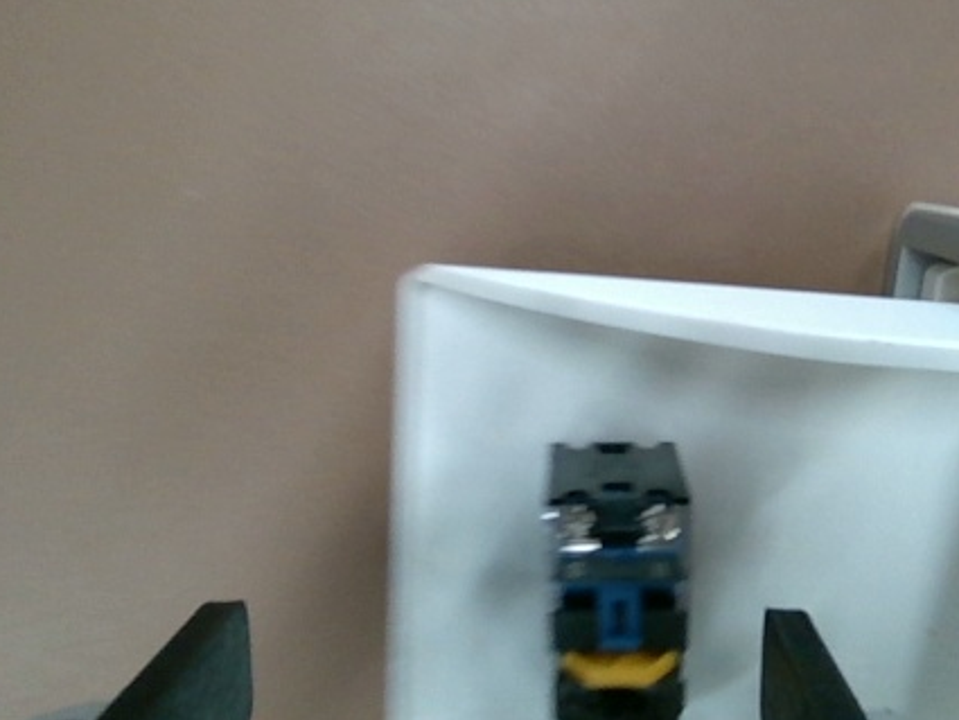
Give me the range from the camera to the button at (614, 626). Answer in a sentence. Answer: The distance between the lens and the button at (614, 626) is 18.7 cm.
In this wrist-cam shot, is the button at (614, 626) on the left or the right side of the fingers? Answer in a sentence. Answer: The button at (614, 626) lies to the gripper's right.
